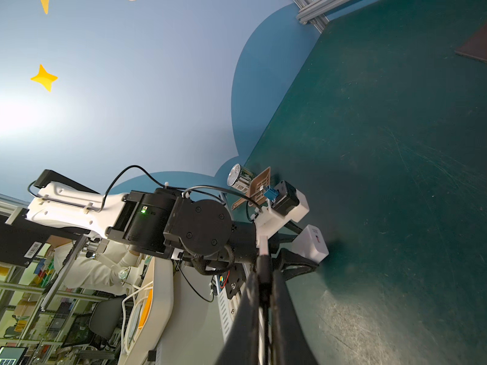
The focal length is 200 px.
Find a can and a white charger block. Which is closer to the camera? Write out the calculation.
Can: at (241, 176), depth ≈ 64.7 cm
White charger block: at (308, 246), depth ≈ 31.8 cm
Compare the depths: 31.8 < 64.7
Closer: white charger block
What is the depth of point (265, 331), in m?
0.081
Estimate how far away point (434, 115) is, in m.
0.309
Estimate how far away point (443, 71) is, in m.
0.326
